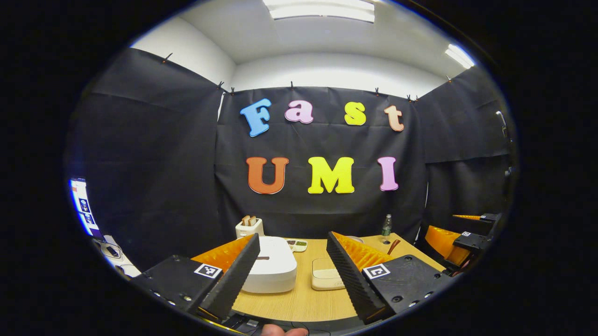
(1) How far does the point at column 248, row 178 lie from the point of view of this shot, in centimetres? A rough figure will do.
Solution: I'd estimate 105 centimetres.
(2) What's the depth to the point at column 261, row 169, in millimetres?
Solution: Around 1054 millimetres.
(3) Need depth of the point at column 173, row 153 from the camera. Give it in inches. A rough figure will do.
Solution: 26 inches, roughly.
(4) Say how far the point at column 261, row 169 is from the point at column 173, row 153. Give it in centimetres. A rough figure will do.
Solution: My estimate is 63 centimetres.
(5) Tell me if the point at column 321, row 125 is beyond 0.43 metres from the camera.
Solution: Yes
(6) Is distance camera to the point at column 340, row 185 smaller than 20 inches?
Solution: No
